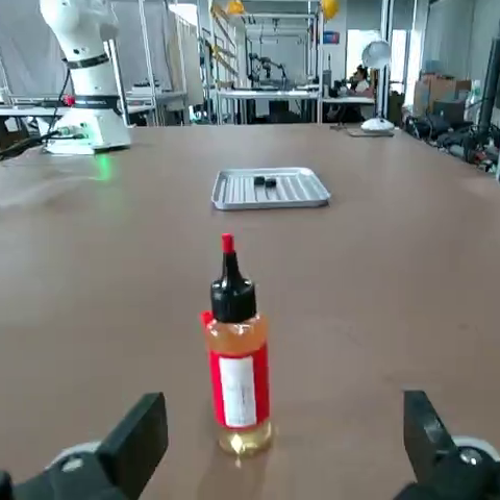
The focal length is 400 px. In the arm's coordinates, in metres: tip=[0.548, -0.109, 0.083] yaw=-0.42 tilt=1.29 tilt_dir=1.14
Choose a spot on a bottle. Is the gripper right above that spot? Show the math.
Bottle: pixel (236, 365)
Going straight down, the gripper lands: below the picture
Error right in the picture ≈ -0.029 m
Error up in the picture ≈ 0.043 m
Picture right, in the arm's axes = (cos(yaw), sin(yaw)) = (cos(-0.42), sin(-0.42)) = (0.913, -0.408)
Picture up, in the arm's axes = (-sin(yaw), cos(yaw)) = (0.408, 0.913)
Move = error right × picture right + error up × picture up = -0.029 × (0.913, -0.408) + 0.043 × (0.408, 0.913) = (-0.009, 0.051) m
New position = tip + move = (0.548, -0.109) + (-0.009, 0.051) = (0.539, -0.058) m
Distance to move = √((-0.009)² + 0.051²) = 0.052 m
Lined up (within 0.02 m)? 0.052 ≥ 0.02, so no
